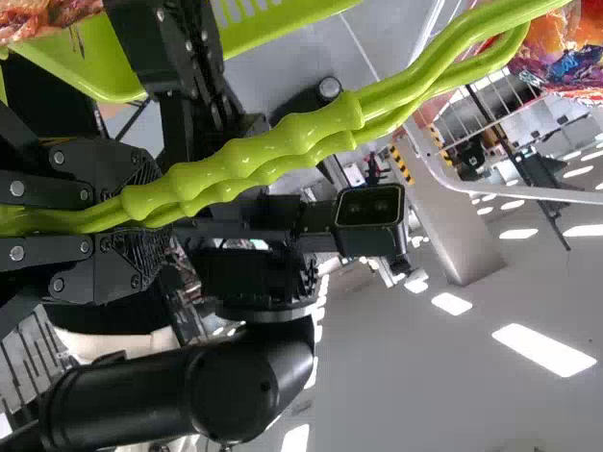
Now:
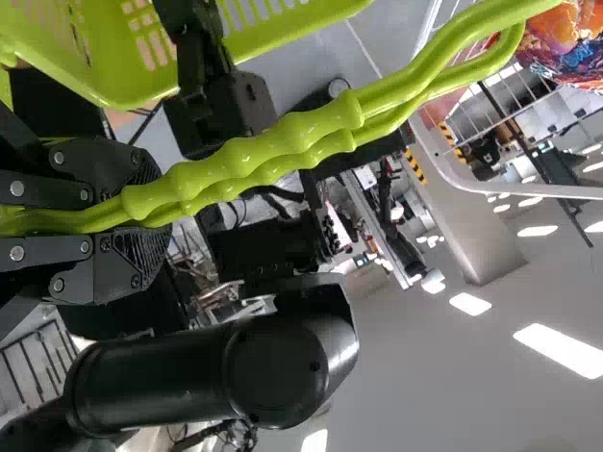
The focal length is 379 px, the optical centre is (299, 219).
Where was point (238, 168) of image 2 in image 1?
moved
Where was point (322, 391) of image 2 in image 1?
moved
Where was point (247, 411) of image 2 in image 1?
moved
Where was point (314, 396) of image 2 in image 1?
moved
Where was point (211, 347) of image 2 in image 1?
moved
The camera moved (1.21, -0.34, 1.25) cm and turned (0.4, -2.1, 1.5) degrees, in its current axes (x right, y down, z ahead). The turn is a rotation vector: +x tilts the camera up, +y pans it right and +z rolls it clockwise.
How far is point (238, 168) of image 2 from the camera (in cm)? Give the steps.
In image 1: it moved, so can't triangulate
Estimated depth ≈ 13.0 cm
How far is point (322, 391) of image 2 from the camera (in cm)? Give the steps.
In image 1: it moved, so can't triangulate
Estimated depth ≈ 26.0 cm
